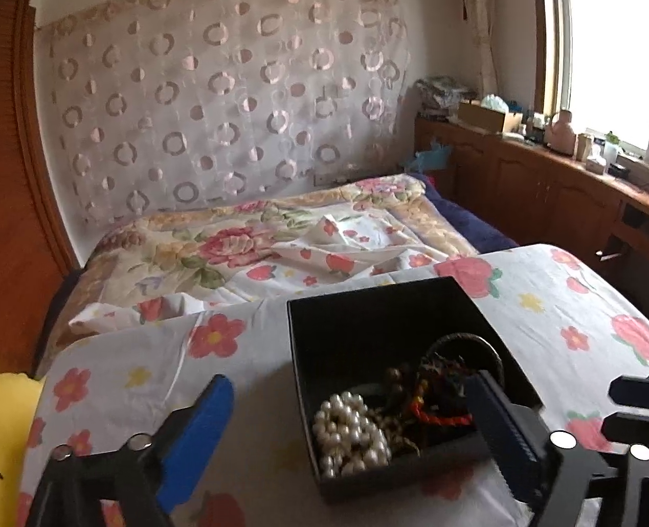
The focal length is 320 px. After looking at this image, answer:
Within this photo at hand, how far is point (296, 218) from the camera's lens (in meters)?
1.093

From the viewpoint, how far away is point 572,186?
98.3cm

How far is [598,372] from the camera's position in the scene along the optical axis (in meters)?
0.184

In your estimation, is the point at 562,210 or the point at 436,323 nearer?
the point at 436,323

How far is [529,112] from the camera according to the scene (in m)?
1.403

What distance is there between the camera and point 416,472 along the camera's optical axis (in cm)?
12.8

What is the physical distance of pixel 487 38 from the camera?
141.0 cm

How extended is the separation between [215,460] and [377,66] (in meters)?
2.084

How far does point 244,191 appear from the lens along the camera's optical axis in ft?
6.230

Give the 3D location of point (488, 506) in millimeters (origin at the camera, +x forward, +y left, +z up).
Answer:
(123, -93, -141)

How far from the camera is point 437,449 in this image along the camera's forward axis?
0.380 feet

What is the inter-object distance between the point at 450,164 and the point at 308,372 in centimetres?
179.0

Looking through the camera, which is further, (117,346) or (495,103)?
(495,103)

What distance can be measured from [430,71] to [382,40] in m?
0.426

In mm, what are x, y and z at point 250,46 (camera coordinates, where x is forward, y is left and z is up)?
(1449, 447, 1245)

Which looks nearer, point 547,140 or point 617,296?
point 617,296

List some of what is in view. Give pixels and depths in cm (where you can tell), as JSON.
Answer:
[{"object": "rumpled floral quilt", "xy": [249, 248], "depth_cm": 94.6}, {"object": "black open box", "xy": [378, 311], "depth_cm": 22.0}, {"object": "white pearl string", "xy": [349, 433]}, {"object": "sill cabinet", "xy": [607, 197], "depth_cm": 82.2}, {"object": "flower-printed sheet", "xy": [260, 520], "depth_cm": 13.3}]

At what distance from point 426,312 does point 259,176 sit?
1.820 metres
